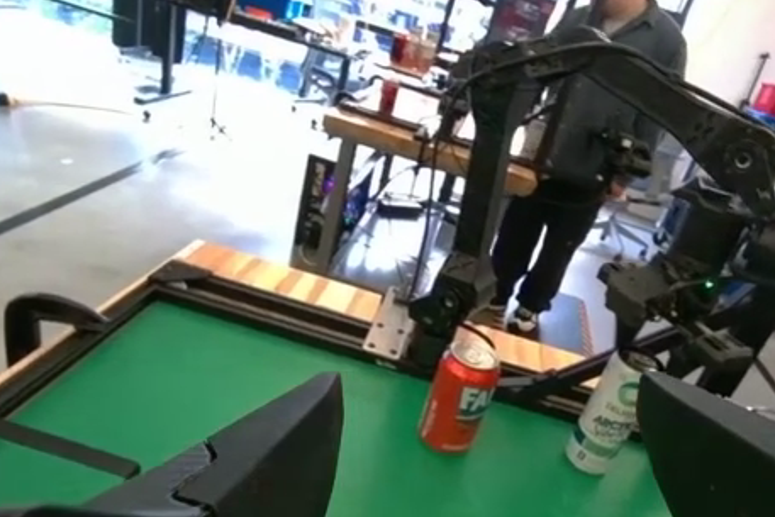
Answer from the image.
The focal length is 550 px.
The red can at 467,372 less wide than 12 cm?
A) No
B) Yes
B
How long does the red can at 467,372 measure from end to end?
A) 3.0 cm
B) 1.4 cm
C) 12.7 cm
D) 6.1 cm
C
